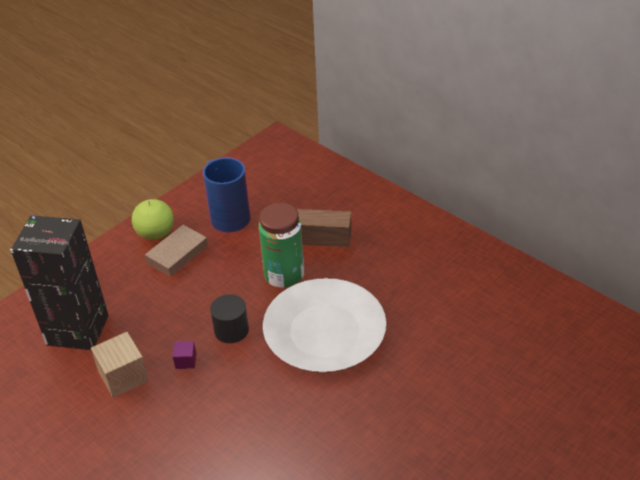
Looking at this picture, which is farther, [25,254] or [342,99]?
[342,99]

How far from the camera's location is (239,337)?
1.334 meters

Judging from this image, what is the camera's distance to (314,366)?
1279 mm

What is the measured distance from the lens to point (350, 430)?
3.999ft

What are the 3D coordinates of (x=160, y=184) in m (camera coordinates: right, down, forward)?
(-0.525, -0.183, 2.981)

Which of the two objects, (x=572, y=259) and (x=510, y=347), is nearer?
(x=510, y=347)

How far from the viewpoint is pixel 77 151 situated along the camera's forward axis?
3.127 metres

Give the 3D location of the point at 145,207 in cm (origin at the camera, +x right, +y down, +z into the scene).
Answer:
(-28.4, -5.3, 147.3)

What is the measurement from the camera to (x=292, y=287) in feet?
4.554

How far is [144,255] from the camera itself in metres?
1.481

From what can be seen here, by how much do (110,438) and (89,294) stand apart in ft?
0.694

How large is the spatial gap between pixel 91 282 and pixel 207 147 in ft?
6.073

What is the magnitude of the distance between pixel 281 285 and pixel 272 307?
0.056 m

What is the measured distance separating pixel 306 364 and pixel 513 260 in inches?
15.41

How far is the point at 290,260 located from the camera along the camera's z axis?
137.3 centimetres

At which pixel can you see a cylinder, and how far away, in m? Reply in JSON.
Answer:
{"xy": [229, 318], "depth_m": 1.304}

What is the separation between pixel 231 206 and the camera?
1.476 metres

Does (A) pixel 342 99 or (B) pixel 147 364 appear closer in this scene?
(B) pixel 147 364

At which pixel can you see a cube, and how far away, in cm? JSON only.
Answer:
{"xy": [184, 355], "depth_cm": 128.7}
